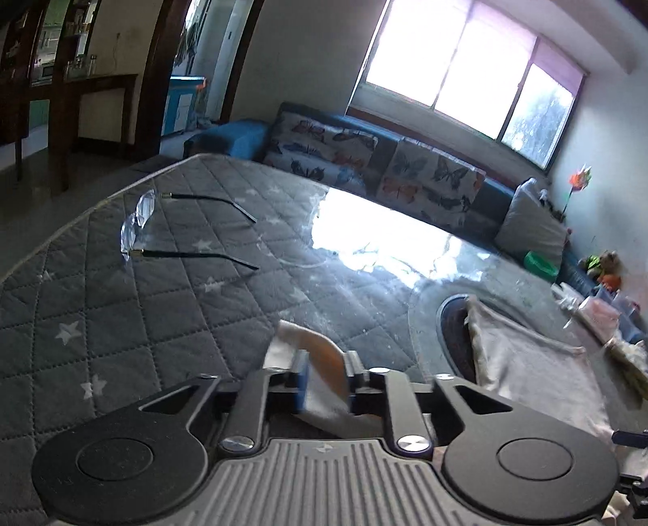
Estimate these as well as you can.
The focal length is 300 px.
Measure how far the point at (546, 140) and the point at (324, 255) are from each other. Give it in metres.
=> Looks like 3.357 metres.
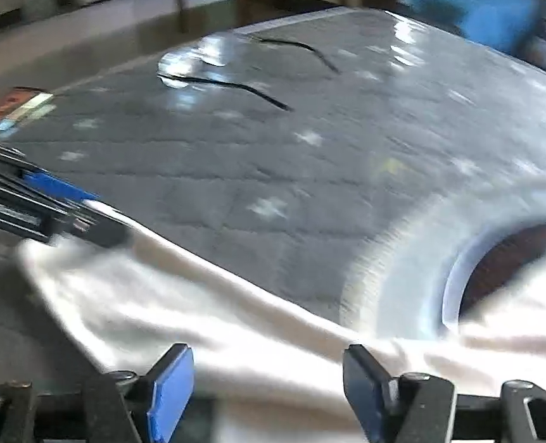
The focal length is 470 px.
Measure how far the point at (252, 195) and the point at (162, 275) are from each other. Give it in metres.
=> Looks like 0.096 metres.
